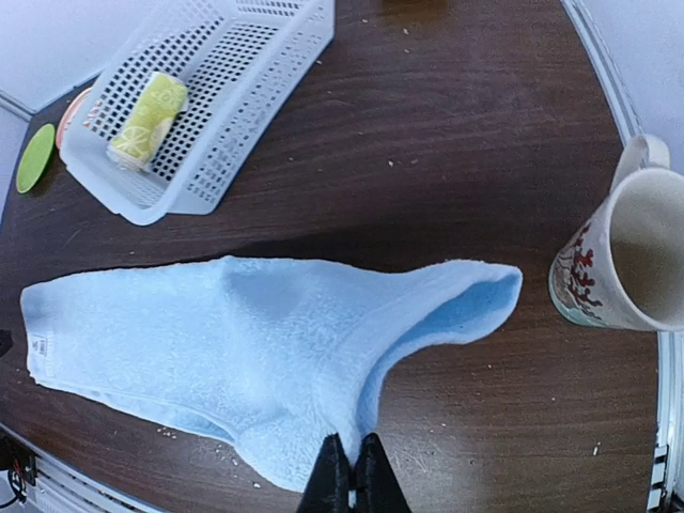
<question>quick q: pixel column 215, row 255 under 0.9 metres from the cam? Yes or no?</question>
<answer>Yes.</answer>
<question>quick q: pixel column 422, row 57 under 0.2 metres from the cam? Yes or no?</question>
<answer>No.</answer>
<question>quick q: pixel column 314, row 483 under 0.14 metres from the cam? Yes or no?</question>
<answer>Yes.</answer>
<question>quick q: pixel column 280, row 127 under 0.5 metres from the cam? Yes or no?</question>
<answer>Yes.</answer>
